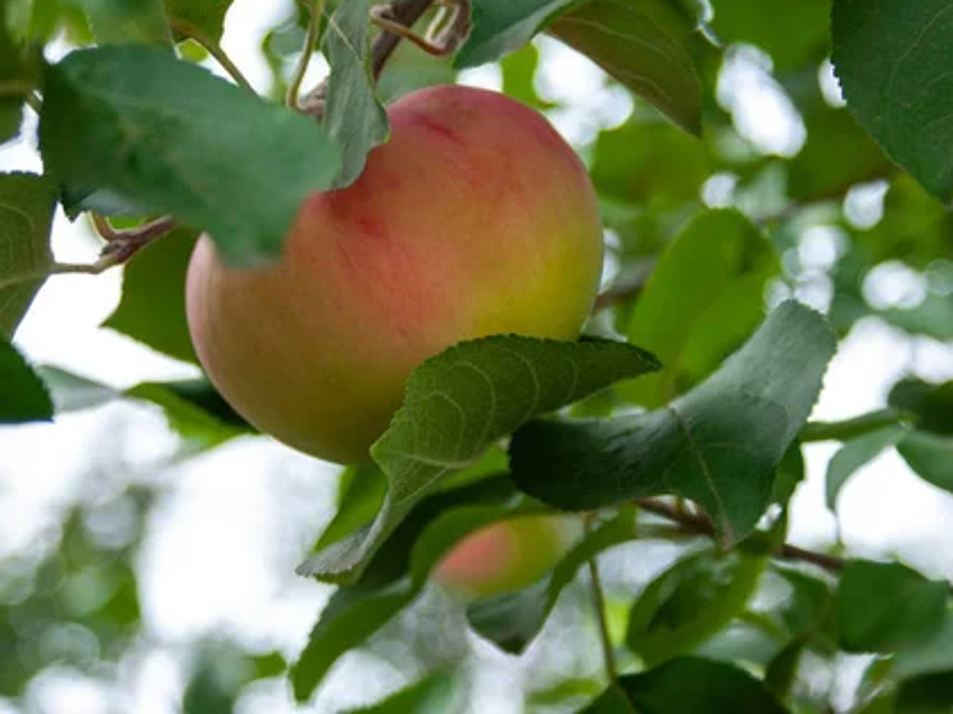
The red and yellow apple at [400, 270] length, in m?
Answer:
It's about 0.075 m long.
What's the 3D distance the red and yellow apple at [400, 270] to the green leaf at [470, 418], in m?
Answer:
Looks like 0.028 m.
